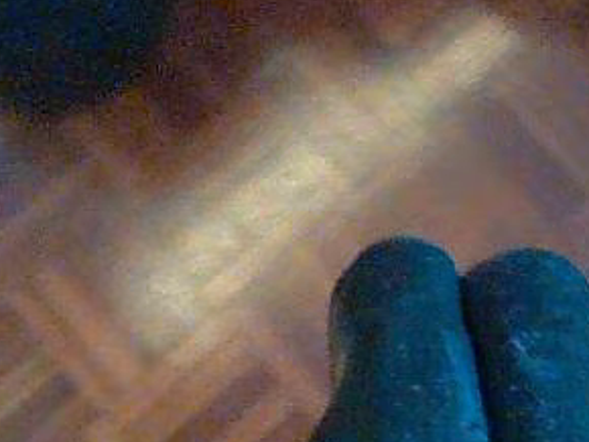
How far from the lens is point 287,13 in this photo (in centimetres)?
70.1

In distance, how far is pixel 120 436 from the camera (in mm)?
689

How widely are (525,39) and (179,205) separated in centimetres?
32.0

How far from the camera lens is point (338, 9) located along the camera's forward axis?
2.278 ft

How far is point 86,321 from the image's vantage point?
0.704m

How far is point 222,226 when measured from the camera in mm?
693

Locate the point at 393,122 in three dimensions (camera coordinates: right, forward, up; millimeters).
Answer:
(83, 678, 82)

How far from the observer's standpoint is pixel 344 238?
676 mm

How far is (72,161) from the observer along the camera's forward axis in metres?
0.721

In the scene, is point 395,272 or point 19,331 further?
point 19,331

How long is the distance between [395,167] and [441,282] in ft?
1.960

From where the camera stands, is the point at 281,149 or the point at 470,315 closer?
the point at 470,315

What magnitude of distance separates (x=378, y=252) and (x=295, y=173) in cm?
59.6

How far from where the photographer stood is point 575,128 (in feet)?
2.138

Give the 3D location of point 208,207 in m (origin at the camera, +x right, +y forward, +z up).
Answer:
(-0.070, 0.697, 0.010)

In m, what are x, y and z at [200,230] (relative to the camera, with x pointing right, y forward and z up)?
(-0.077, 0.696, -0.008)

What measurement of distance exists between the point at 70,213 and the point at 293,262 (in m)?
0.195

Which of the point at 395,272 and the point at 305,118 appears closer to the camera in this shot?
the point at 395,272

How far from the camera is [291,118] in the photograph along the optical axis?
0.692 metres

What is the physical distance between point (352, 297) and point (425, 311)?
1.2cm
